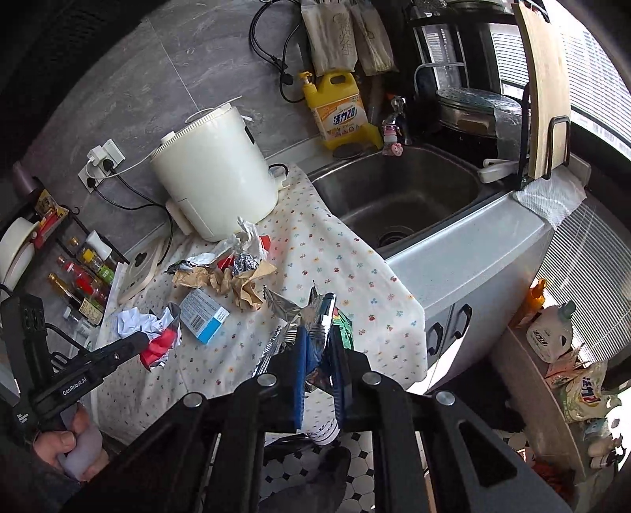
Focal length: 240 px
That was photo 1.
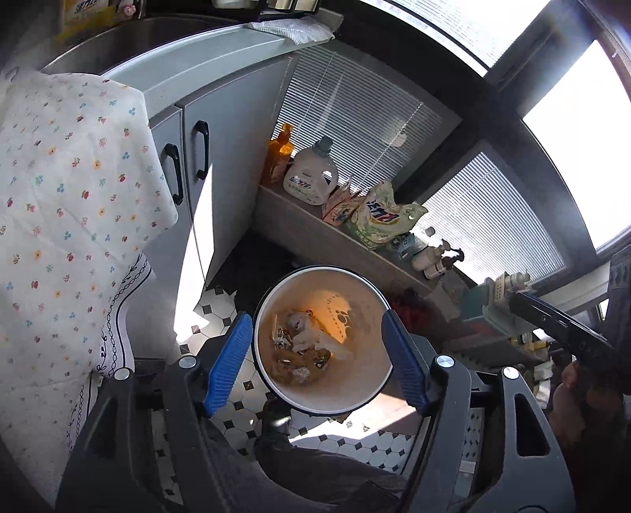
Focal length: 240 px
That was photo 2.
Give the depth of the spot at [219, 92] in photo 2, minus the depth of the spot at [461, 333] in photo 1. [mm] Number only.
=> -143
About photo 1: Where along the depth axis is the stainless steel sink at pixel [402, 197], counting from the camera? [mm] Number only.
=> 611
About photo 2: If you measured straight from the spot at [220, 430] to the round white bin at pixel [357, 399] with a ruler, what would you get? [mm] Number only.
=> 765
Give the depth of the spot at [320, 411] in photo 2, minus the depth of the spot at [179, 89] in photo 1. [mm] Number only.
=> -133
